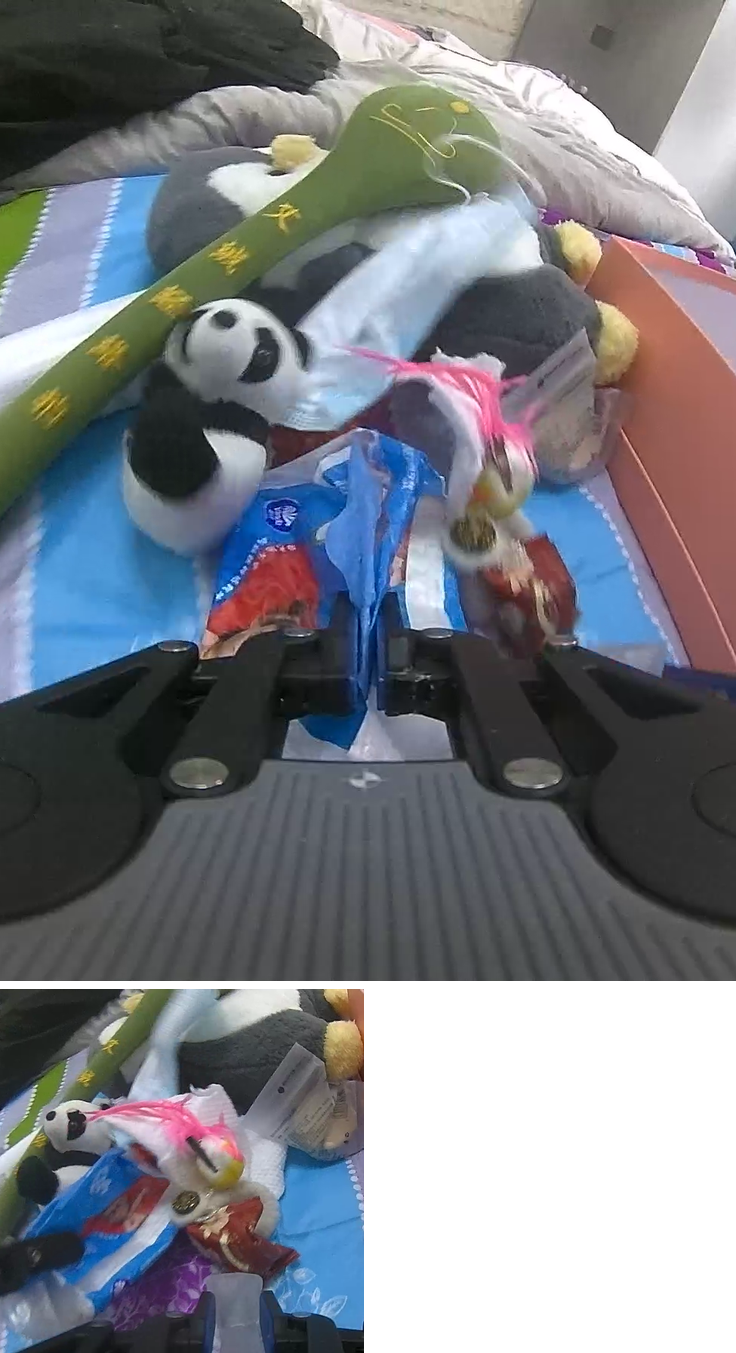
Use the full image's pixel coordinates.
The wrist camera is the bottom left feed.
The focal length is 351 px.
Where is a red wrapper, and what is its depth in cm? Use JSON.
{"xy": [243, 1241], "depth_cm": 21.2}
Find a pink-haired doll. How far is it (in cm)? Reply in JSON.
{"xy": [210, 1156], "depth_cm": 22.0}
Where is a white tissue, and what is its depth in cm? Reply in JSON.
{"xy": [262, 1156], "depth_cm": 28.5}
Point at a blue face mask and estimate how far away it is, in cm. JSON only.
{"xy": [168, 1062], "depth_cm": 26.0}
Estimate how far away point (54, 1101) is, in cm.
43.2
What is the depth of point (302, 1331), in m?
0.096
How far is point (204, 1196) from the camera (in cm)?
22.9
